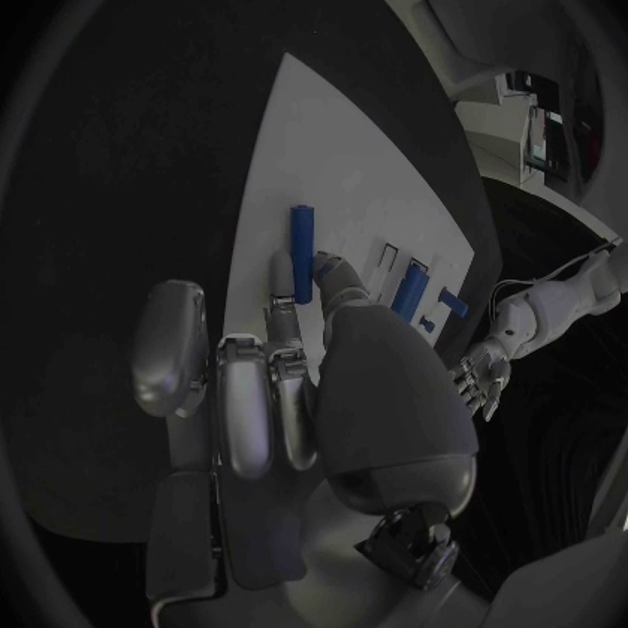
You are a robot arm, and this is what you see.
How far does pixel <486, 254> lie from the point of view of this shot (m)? That's 0.366 metres.
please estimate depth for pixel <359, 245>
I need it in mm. Around 172 millimetres.
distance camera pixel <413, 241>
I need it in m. I'd say 0.205 metres.
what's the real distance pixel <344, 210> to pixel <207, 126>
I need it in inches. 4.3 inches or so.
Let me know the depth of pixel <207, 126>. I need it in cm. It's about 8.6 centimetres away.
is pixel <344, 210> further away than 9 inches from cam no
